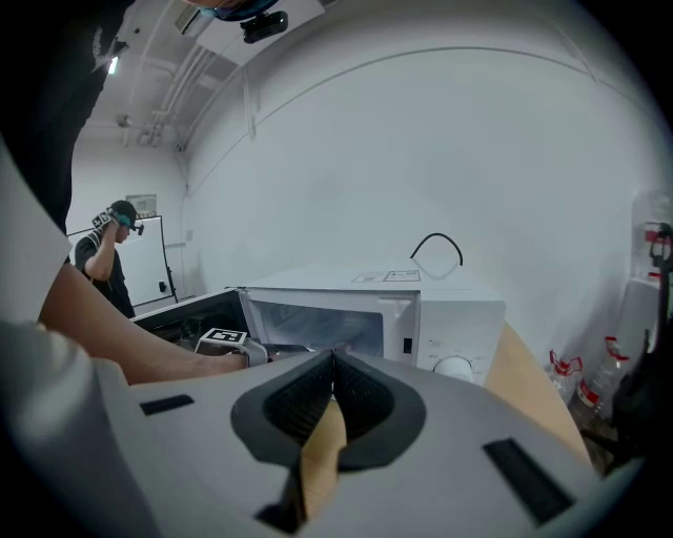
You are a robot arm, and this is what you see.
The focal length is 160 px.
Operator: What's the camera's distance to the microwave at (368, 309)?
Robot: About 18.3 cm
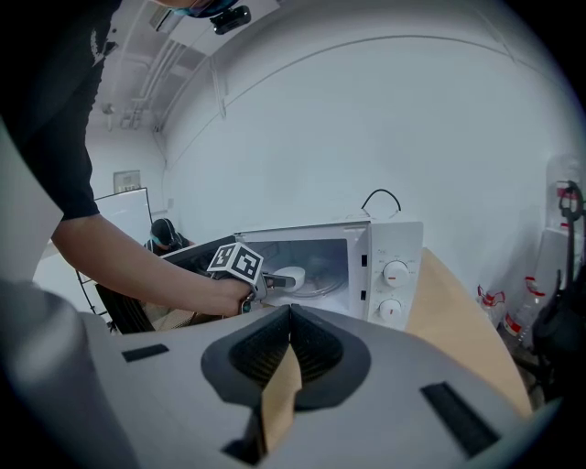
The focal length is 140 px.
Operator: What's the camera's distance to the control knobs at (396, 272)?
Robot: About 16.8 cm
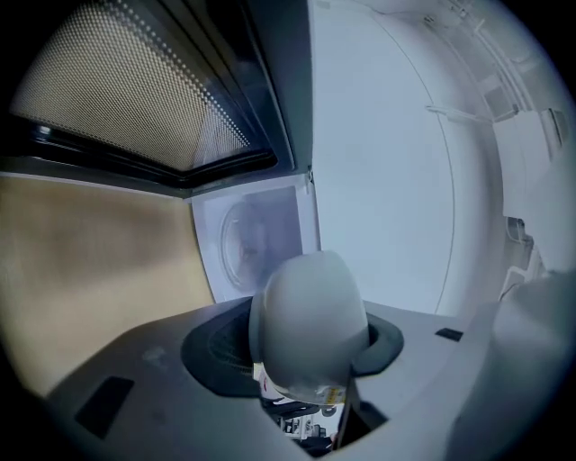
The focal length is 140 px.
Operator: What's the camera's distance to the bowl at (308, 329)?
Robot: About 7.1 cm
